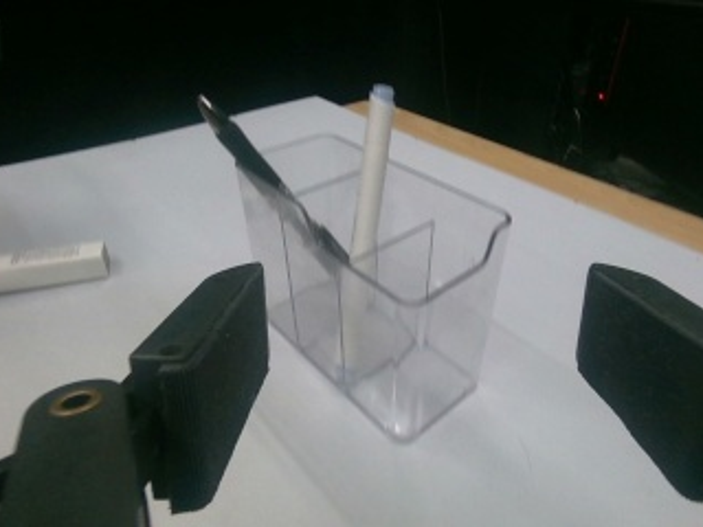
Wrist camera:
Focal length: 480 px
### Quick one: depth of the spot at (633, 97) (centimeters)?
I'd say 182.4 cm.

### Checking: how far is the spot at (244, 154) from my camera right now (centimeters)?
23.3 cm, roughly.

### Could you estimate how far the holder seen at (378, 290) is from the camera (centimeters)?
It's about 17.9 cm away.

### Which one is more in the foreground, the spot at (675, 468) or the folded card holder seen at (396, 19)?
I can't find the folded card holder in this picture.

